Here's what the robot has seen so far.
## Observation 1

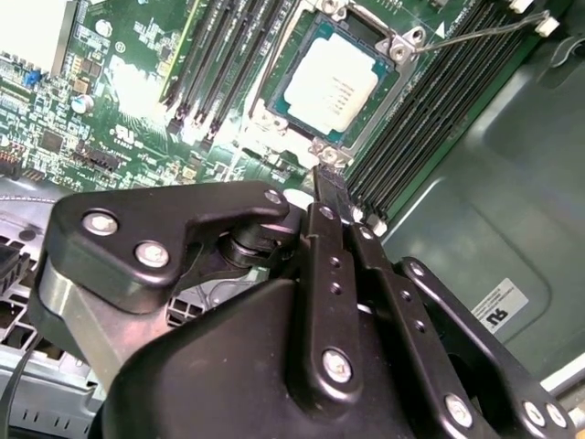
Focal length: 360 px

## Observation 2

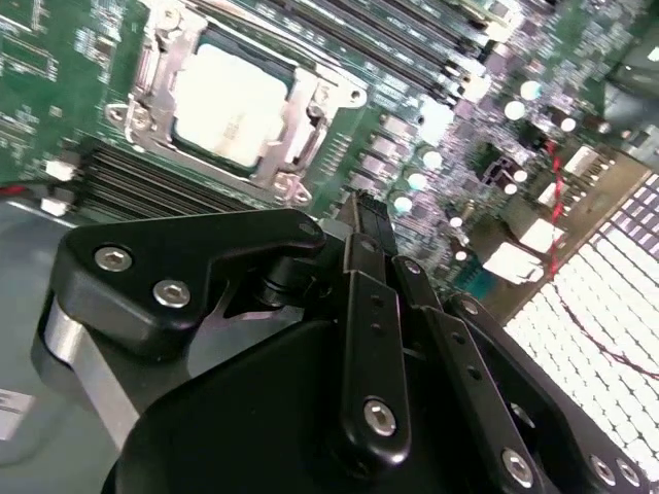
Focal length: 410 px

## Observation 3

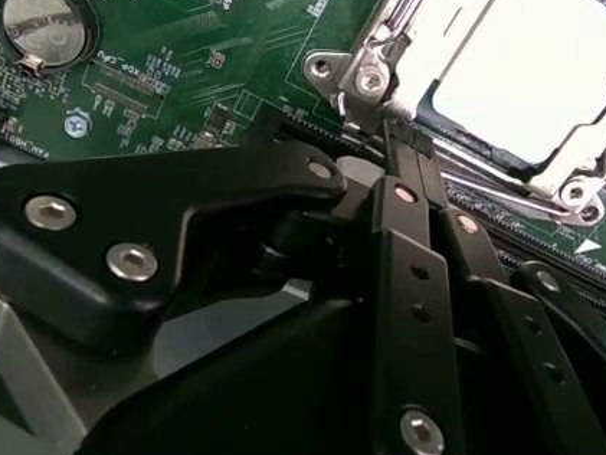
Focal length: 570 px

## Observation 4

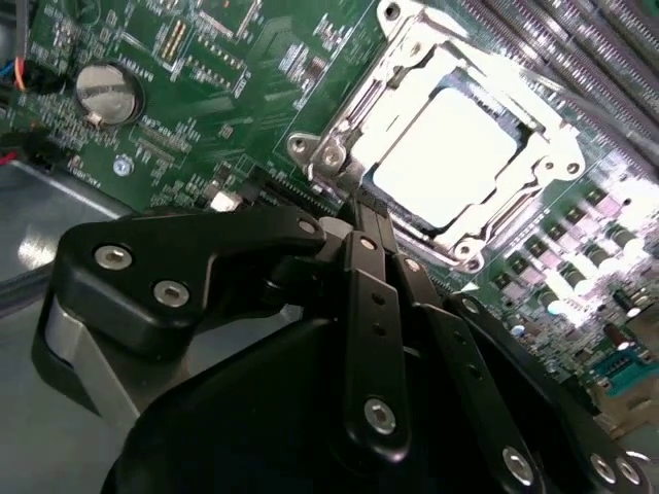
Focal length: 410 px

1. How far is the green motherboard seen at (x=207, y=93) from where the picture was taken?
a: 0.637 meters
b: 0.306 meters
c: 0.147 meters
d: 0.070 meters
c
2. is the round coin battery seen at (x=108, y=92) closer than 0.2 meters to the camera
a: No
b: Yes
b
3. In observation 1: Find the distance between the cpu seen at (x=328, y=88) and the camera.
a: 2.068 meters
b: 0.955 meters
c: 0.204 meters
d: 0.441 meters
c
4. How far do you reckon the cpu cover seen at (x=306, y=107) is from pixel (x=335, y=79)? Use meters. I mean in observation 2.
0.017 meters.
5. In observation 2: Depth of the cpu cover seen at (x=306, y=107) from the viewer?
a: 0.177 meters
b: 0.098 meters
a
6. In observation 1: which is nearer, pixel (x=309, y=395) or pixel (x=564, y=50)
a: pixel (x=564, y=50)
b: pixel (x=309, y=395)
b
